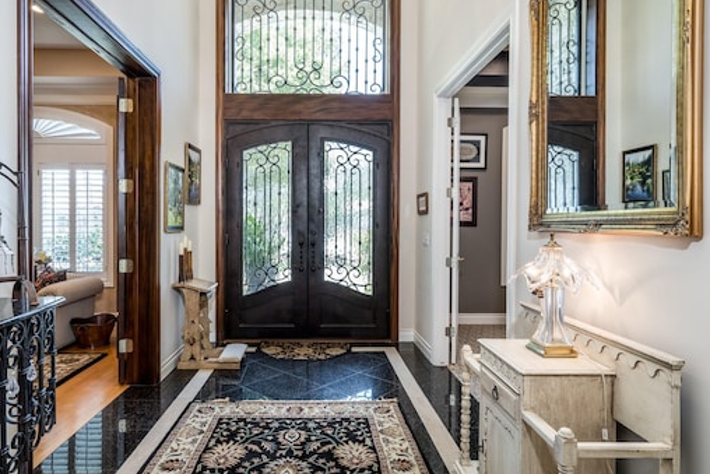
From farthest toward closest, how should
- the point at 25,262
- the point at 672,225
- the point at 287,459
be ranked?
the point at 287,459 > the point at 25,262 > the point at 672,225

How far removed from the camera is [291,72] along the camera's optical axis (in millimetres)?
5265

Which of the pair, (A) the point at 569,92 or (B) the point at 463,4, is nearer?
(A) the point at 569,92

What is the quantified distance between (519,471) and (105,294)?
5521 millimetres

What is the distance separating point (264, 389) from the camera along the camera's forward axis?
3.68 m

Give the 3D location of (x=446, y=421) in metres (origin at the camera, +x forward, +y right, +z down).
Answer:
(3.12, 0.58, 1.19)

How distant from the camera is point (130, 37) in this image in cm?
321

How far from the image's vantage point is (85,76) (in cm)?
490

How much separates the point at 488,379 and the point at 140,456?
1903 mm

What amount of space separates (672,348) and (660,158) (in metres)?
0.61

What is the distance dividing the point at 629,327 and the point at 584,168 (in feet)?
2.22

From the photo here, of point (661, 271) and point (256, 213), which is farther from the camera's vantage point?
point (256, 213)

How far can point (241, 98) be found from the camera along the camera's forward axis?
16.8 feet

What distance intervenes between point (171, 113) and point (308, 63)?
6.04ft

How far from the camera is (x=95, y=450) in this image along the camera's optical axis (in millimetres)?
2610

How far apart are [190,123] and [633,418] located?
14.1ft

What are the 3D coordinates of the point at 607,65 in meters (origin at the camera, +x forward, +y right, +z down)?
(1.93, 0.98, -0.67)

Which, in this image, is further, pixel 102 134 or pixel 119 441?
pixel 102 134

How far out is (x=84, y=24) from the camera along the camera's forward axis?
269cm

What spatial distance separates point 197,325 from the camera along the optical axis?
4182mm

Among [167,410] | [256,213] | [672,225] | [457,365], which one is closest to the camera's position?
[672,225]

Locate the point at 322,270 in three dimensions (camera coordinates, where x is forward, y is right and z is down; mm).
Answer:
(5253, -371, 370)

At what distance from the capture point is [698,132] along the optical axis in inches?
57.7
